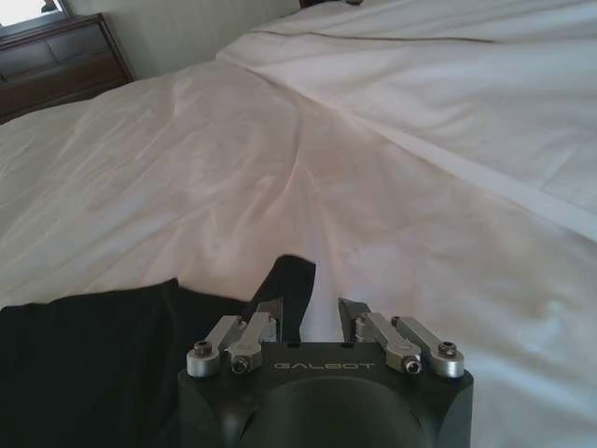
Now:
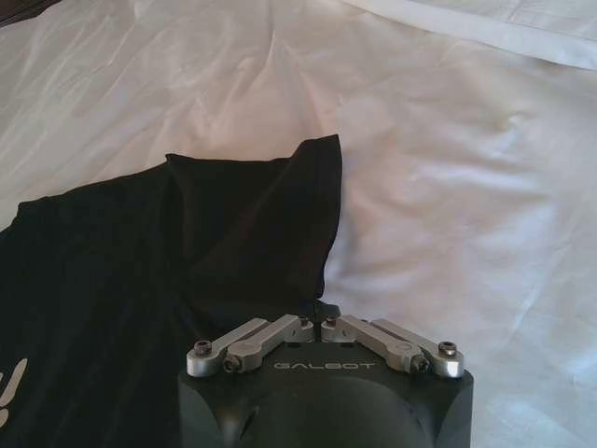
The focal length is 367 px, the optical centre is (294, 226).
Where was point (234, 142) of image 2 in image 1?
[239, 274]
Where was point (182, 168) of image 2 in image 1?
[177, 301]
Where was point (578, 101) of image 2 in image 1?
out of view
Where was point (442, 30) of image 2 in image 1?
[470, 179]
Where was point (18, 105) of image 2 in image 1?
[44, 186]
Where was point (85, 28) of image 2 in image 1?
[126, 118]
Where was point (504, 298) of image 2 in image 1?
out of view
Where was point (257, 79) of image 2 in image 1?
[274, 204]
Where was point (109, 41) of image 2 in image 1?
[144, 134]
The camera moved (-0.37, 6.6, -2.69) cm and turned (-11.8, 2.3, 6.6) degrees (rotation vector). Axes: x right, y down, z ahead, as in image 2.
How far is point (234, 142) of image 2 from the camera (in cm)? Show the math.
In image 1: (239, 274)
Lens distortion: small
Corrected for the turn = (239, 274) rotated by (11.8, -2.3, -6.6) degrees = (226, 205)
Parallax in y = 205 - 142 = 63 px
Pixels from centre = 205 - 226 = -21 px
Depth = (focal length * move down - pixels from centre * move ahead) / parallax = (367 * 6.6 - (-21) * (-2.69)) / 63 = (2422.2 - 56.49) / 63 = 2365.71 / 63 = 37.6 cm
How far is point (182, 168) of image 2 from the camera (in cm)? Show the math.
In image 1: (177, 301)
Lens distortion: small
Corrected for the turn = (177, 301) rotated by (11.8, -2.3, -6.6) degrees = (169, 239)
Parallax in y = 239 - 168 = 71 px
Pixels from centre = 239 - 226 = 13 px
Depth = (focal length * move down - pixels from centre * move ahead) / parallax = (367 * 6.6 - 13 * (-2.69)) / 71 = (2422.2 - (-34.97)) / 71 = 2457.17 / 71 = 34.6 cm
